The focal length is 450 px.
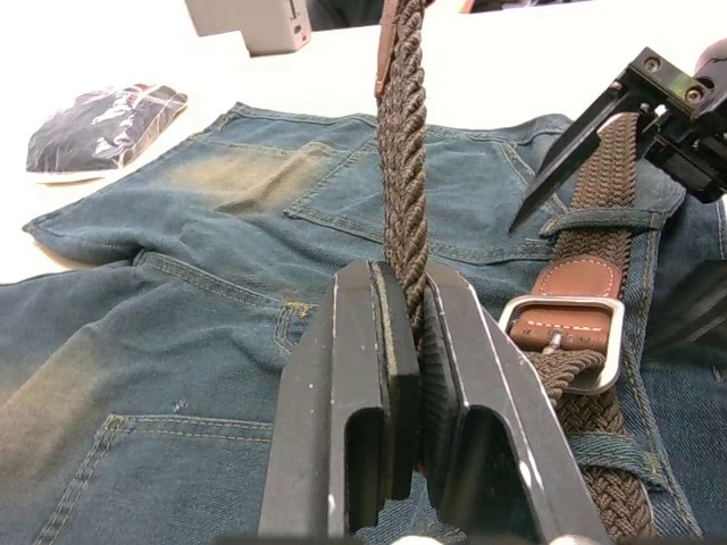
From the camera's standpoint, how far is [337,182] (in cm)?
38.6

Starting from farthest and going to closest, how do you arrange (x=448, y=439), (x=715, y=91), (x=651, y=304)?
(x=651, y=304) > (x=715, y=91) > (x=448, y=439)

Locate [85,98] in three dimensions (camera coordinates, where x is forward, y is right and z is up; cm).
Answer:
(57.1, -35.5, 22.3)

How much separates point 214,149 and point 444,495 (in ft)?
1.607

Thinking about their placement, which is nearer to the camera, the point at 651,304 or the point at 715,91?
the point at 715,91

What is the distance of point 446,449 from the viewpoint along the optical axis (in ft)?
0.203

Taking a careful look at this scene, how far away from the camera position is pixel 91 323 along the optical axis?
0.292m

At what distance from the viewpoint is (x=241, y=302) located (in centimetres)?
28.3

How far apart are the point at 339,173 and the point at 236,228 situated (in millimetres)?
108

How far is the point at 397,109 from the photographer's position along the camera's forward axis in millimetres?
90

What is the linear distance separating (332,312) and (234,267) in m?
0.248

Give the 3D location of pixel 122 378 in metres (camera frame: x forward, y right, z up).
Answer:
(0.256, -0.138, -0.062)

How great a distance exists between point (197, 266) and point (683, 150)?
0.285 m

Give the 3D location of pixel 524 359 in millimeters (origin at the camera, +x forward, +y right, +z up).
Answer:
(65, 24, -13)

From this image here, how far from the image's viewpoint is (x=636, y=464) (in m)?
0.158

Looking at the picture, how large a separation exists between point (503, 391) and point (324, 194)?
0.327 meters

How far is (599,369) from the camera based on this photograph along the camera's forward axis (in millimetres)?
162

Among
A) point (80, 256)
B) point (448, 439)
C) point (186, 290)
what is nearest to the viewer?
point (448, 439)

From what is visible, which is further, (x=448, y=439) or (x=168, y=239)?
(x=168, y=239)

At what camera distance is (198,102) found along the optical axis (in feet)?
2.060

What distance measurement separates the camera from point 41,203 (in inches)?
18.89

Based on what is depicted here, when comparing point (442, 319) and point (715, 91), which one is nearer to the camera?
point (442, 319)

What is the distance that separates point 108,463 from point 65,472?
23 millimetres
